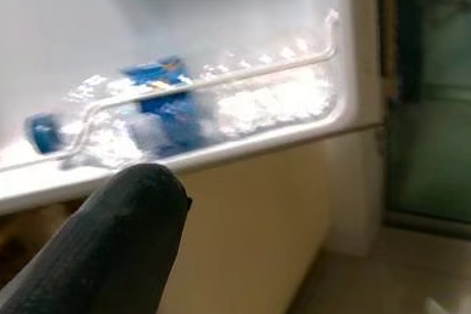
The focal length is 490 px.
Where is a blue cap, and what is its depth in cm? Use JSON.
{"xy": [40, 125], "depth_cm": 35.9}
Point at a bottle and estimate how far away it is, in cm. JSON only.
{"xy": [155, 127], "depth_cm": 34.8}
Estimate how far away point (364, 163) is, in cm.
104.1
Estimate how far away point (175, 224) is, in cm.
9.6
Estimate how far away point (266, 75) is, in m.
0.380
